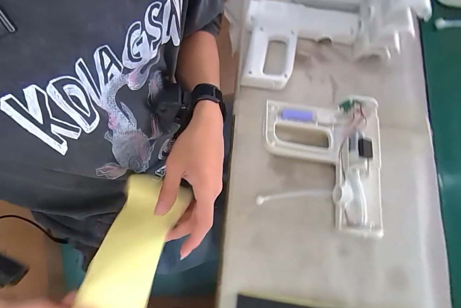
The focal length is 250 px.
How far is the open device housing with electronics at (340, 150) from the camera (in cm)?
39.9
